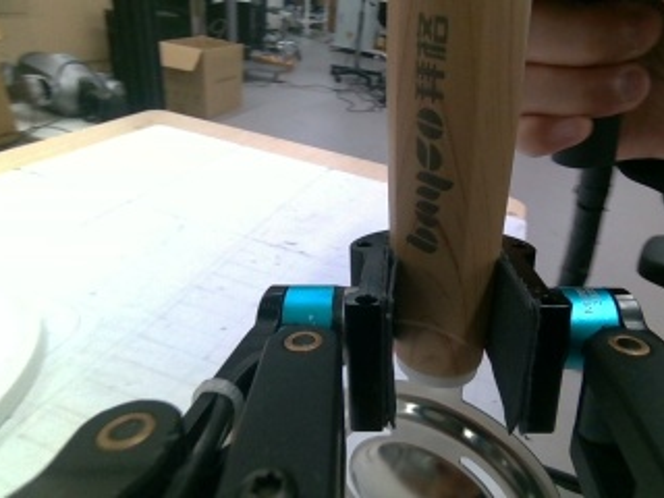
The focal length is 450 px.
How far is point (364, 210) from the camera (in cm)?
47.8
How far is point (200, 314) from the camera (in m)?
0.309
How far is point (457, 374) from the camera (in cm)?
10.1
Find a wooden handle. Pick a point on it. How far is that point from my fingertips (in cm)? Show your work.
Where the fingertips would meet: pixel (435, 273), depth ≈ 11.2 cm
Wooden handle: pixel (457, 38), depth ≈ 7.3 cm
Forward = object depth - fingertip depth = 7.3 - 11.2 = -3.9 cm
Right of the fingertips ≈ 0.0 cm
Down from the fingertips ≈ -4.0 cm
Distance = sqrt(forward^2 + right^2 + down^2) = sqrt((-3.9)^2 + 0.0^2 + (-4.0)^2) = 5.6 cm
